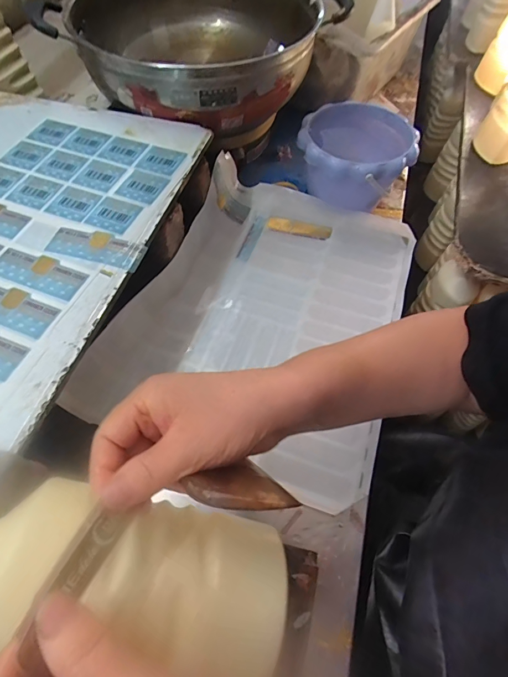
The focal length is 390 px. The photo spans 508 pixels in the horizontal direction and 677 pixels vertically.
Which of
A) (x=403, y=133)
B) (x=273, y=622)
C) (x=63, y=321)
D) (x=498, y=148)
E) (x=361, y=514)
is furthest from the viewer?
(x=498, y=148)

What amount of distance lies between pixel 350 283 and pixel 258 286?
0.409 feet

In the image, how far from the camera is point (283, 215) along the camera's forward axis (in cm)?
58.3

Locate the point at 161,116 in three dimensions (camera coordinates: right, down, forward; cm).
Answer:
(-11.5, -27.6, 48.3)

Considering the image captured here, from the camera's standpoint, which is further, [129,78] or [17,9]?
[17,9]

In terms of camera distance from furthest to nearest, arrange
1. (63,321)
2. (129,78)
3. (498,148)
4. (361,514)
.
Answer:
(498,148) > (129,78) > (361,514) > (63,321)

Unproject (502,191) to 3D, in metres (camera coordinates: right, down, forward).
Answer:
(0.396, -0.234, 0.619)

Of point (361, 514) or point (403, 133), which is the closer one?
point (361, 514)

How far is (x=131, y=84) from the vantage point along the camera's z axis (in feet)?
1.493

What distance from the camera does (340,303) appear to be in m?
0.507

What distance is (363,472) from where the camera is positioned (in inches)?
15.57

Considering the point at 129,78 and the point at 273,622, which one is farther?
the point at 129,78

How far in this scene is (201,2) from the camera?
1.945 feet

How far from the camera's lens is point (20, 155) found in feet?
1.502

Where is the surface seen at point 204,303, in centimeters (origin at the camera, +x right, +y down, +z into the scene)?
(-6.6, -4.6, 51.3)

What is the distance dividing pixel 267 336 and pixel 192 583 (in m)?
0.296

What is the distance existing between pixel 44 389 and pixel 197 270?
26.1 centimetres

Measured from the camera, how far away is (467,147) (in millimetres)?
676

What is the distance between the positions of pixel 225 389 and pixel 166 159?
328 mm

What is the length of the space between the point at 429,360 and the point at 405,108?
0.715 m

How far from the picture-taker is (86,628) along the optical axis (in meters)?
0.169

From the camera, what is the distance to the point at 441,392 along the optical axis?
32.9 cm

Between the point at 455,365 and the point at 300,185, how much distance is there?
0.413 m
